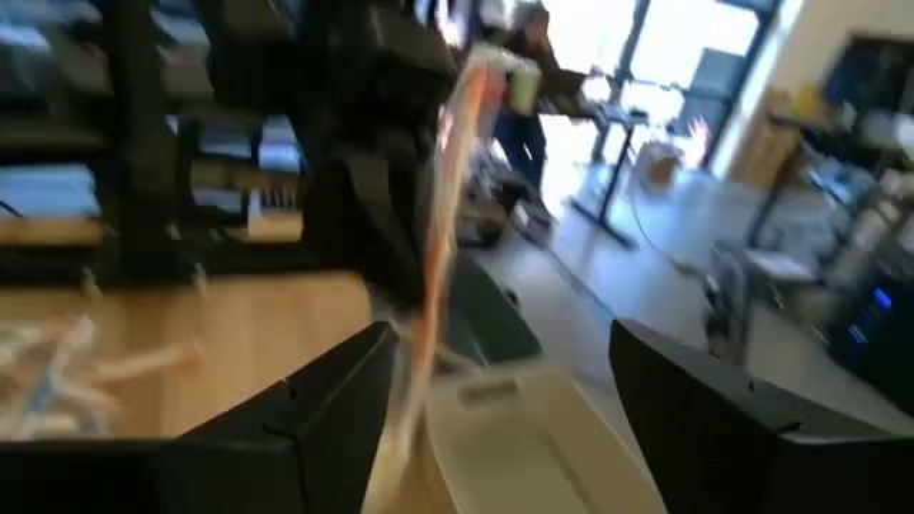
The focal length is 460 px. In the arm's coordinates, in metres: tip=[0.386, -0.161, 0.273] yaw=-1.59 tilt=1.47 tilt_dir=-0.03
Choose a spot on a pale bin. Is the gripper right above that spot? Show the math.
Pale bin: at (521, 443)
Spot straight below the gripper: below the image
Error right in the image ≈ 0.087 m
Error up in the image ≈ 0.221 m
Image right, in the arm's axes = (cos(yaw), sin(yaw)) = (cos(-1.59), sin(-1.59)) = (-0.019, -1.000)
Image up, in the arm's axes = (-sin(yaw), cos(yaw)) = (1.000, -0.019)
Move = error right × image right + error up × image up = 0.087 × (-0.019, -1.000) + 0.221 × (1.000, -0.019) = (0.219, -0.091) m
New position = tip + move = (0.386, -0.161) + (0.219, -0.091) = (0.605, -0.252) m
Distance to move = √(0.219² + (-0.091)²) = 0.237 m
Lined up (within 0.02 m)? 0.237 ≥ 0.02, so no
